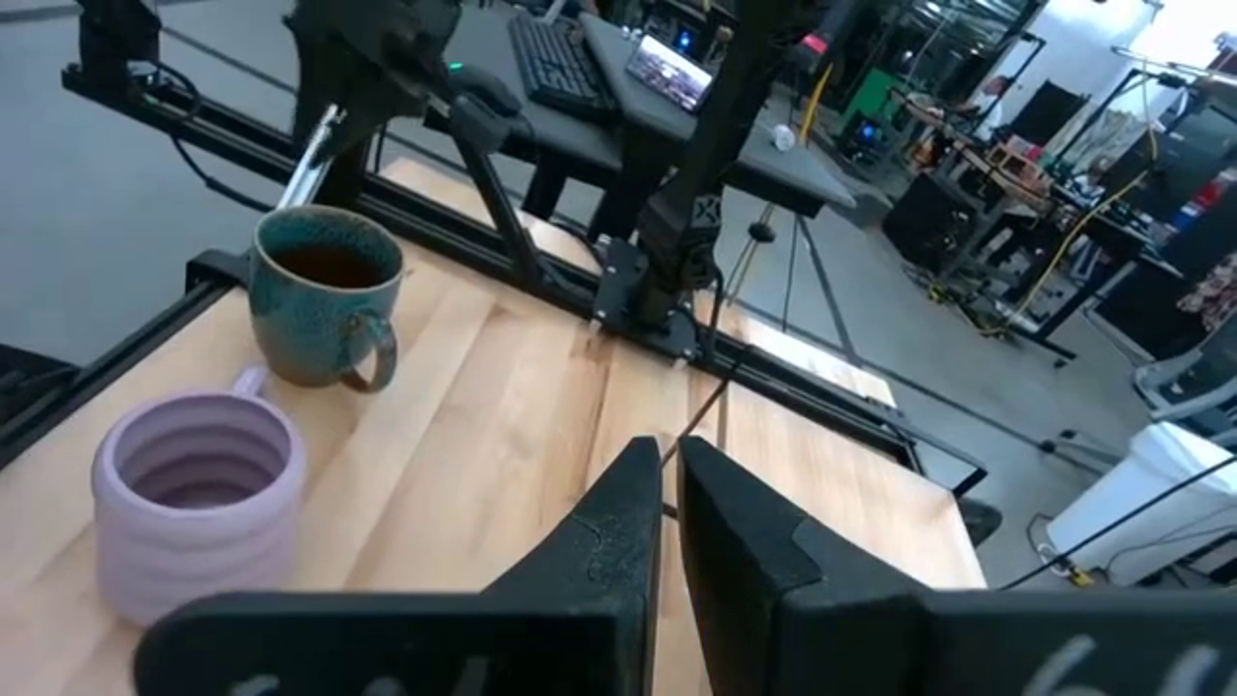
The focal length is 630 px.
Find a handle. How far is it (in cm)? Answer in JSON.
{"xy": [362, 321], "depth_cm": 42.2}
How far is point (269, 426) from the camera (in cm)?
32.4
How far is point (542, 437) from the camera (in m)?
0.54
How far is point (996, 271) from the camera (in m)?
4.24
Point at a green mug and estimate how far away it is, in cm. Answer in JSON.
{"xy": [329, 258], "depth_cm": 47.4}
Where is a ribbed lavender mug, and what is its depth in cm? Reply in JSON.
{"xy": [200, 457], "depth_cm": 32.9}
